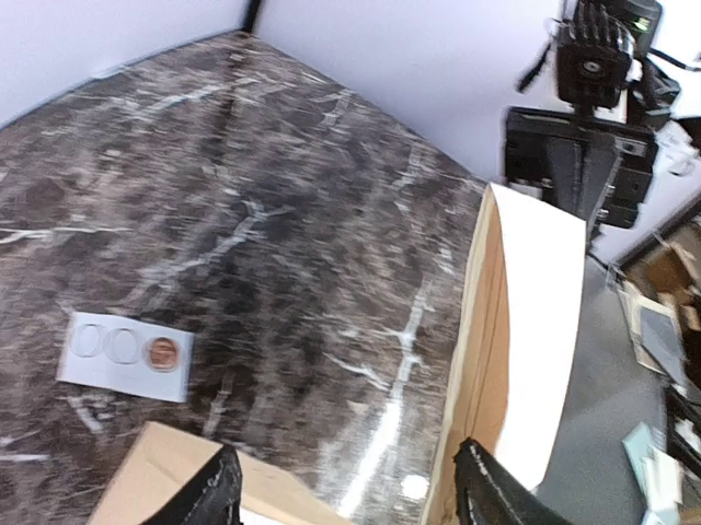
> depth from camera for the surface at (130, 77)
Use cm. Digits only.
48.2
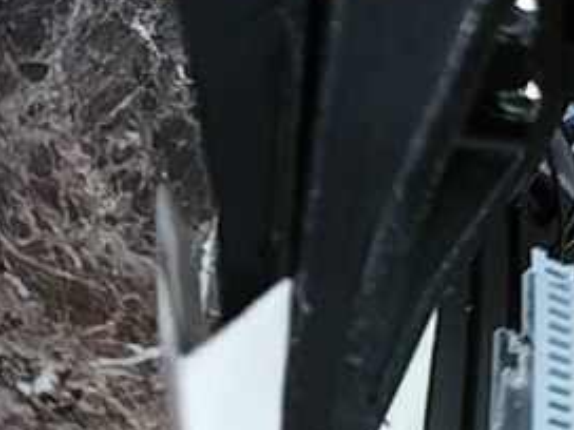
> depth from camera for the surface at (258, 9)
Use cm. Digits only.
7.6
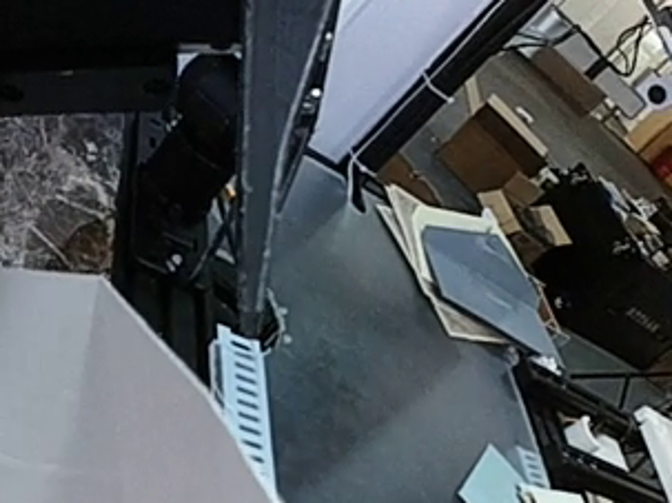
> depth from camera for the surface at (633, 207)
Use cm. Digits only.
381.3
